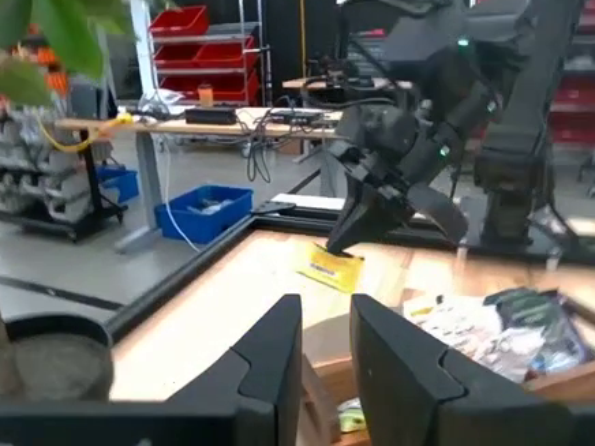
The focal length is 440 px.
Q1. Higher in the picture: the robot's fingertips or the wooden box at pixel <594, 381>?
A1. the robot's fingertips

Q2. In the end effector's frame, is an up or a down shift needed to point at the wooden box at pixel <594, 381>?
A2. down

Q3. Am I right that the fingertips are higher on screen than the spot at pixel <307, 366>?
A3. yes

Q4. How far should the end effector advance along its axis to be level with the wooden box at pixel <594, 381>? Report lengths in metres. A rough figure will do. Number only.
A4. 0.16

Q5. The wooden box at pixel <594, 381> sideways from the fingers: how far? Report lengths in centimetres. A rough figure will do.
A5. right: 20

